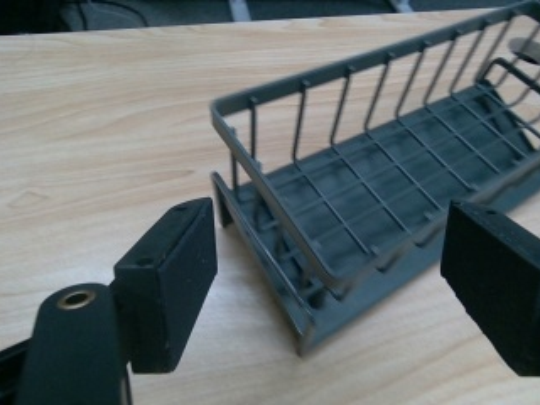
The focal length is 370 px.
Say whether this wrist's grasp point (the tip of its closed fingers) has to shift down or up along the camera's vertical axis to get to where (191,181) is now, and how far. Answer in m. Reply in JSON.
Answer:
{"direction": "up", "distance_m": 0.022}

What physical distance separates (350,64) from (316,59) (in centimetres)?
17.4

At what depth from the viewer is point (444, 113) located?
264 mm

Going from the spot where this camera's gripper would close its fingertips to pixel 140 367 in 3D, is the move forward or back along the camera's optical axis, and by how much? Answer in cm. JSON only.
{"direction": "back", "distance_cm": 4.6}

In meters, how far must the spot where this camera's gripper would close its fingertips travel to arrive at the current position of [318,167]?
0.12

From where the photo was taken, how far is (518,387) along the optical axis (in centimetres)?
19.4

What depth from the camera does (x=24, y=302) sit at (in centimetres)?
20.6

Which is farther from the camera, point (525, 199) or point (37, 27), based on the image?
point (37, 27)

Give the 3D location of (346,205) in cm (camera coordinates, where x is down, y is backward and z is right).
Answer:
(0.2, -21.9, 4.7)

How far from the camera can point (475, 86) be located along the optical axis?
0.27m

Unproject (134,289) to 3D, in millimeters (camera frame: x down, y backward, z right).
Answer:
(15, -64, -23)

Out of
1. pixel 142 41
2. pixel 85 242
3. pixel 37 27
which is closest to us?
pixel 85 242

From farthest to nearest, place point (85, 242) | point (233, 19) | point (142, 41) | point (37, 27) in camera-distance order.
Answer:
1. point (233, 19)
2. point (37, 27)
3. point (142, 41)
4. point (85, 242)

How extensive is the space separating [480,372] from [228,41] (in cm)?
32.9

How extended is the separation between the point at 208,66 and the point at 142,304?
295 millimetres

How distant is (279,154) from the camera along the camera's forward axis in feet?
0.90

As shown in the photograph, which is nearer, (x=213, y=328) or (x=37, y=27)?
(x=213, y=328)

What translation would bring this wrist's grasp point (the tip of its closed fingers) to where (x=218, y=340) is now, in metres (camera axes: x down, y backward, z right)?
(0.067, -0.088, -0.045)

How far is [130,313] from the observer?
64mm

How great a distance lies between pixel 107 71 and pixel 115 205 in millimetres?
134

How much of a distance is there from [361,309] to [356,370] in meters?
0.03

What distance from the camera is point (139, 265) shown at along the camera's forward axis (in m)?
0.06

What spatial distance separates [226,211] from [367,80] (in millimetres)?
193

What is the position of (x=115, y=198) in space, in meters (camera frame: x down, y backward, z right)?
(-0.003, -0.245, -0.100)

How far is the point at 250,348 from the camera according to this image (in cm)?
19.9

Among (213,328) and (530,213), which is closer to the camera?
(213,328)

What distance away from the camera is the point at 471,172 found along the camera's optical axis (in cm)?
23.9
